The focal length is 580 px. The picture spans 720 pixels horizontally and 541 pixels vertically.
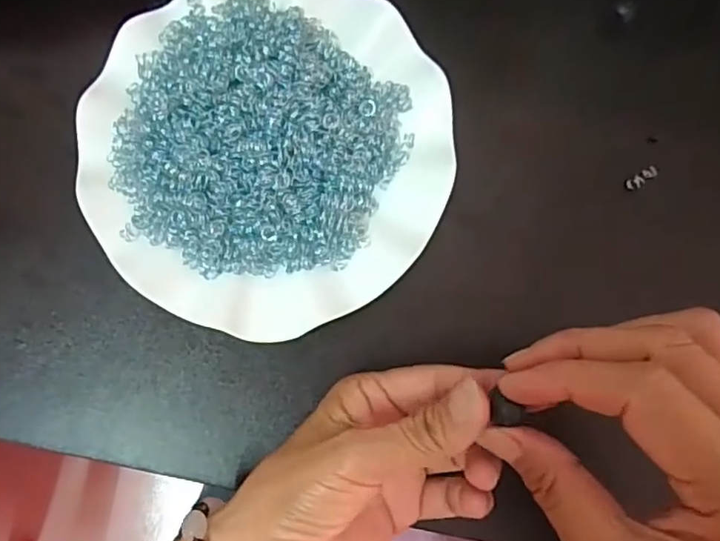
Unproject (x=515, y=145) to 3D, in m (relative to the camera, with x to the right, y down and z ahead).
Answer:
(0.080, -0.065, 0.326)

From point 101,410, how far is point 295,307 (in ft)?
0.387

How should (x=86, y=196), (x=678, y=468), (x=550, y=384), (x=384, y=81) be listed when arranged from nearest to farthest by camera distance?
1. (x=678, y=468)
2. (x=550, y=384)
3. (x=86, y=196)
4. (x=384, y=81)

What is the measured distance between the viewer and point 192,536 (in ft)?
0.735

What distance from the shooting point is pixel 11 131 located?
1.012 feet

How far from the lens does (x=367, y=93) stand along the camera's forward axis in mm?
300

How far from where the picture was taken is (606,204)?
322 millimetres

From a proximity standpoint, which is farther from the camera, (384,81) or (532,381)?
(384,81)

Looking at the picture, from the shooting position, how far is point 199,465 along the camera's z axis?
0.280 metres

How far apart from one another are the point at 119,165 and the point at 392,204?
0.461 feet

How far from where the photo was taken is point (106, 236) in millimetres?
277

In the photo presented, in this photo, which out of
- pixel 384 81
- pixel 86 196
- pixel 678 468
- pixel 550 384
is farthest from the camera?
pixel 384 81

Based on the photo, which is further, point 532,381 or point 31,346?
point 31,346

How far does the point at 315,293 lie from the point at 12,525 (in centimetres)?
94.1

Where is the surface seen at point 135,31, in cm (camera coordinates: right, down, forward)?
(-11.7, -12.4, 29.6)

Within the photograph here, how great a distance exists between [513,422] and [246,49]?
0.213m

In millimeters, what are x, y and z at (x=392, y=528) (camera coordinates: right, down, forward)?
(15, 119, 265)

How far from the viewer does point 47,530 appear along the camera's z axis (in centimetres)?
89.8

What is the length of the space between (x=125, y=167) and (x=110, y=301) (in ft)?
0.236

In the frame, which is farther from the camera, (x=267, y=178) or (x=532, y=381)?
(x=267, y=178)

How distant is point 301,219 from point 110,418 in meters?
0.144

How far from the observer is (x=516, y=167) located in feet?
1.069

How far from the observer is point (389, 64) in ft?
1.008
